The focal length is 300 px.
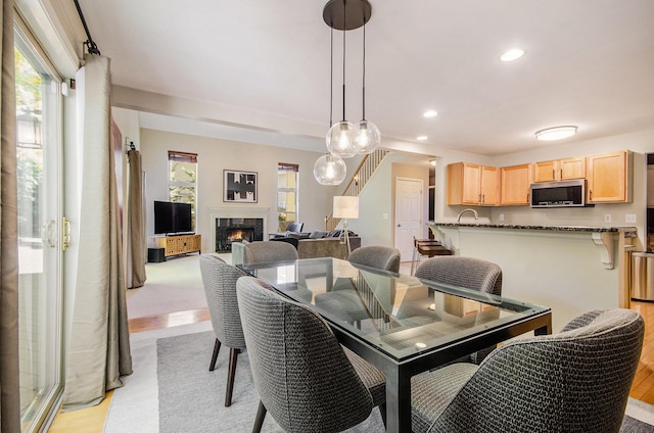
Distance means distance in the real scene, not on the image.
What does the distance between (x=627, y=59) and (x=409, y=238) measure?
17.6 ft

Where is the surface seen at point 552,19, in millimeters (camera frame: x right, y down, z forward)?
(1438, -1255, 1896)

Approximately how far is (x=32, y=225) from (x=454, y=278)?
2.44 metres

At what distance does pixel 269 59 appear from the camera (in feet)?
7.98

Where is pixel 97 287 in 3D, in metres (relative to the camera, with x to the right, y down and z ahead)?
(-1.39, 0.43, 1.80)

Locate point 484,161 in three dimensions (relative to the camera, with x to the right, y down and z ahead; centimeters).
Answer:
(322, -111, 606)

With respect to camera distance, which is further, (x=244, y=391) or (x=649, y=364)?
(x=649, y=364)

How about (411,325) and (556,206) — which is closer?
(411,325)

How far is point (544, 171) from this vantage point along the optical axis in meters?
5.19

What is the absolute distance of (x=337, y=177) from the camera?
2.80 meters

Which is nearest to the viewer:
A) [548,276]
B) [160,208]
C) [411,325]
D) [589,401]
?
[589,401]

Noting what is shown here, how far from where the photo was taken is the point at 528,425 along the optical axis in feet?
2.31

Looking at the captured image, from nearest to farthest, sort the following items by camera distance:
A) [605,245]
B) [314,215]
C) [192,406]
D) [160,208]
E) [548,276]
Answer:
[192,406], [605,245], [548,276], [160,208], [314,215]

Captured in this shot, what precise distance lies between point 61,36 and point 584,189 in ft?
20.5

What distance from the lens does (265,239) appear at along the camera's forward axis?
8750 millimetres

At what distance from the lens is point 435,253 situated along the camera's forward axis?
3.65m

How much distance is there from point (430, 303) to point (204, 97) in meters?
3.08

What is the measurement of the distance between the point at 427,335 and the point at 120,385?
6.59 feet

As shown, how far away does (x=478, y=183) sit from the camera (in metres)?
5.51

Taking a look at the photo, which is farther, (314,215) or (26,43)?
(314,215)

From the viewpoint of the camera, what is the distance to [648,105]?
11.0ft

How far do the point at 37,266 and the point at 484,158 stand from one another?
22.0ft

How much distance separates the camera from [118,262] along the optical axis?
201 centimetres
